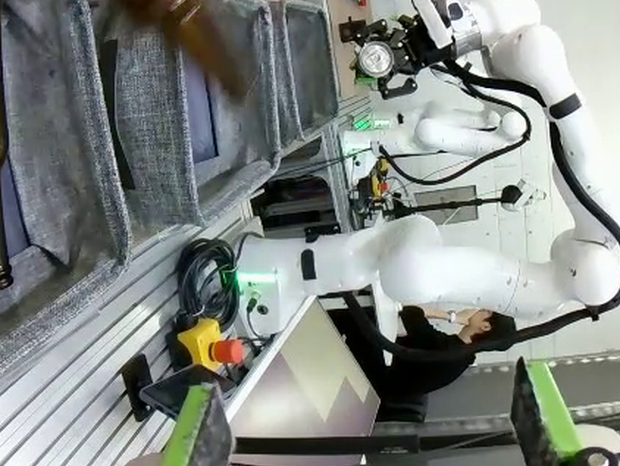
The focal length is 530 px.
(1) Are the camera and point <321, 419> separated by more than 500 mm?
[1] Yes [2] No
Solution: 1
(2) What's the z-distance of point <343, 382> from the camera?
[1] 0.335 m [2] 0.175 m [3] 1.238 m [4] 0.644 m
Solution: 3
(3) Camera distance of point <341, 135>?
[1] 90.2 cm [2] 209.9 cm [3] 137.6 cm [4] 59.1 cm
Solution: 2
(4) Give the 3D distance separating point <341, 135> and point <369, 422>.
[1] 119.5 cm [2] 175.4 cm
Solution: 1
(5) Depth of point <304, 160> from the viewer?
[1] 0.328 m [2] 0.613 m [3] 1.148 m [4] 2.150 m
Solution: 4
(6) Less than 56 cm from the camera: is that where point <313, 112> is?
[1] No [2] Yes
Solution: 1
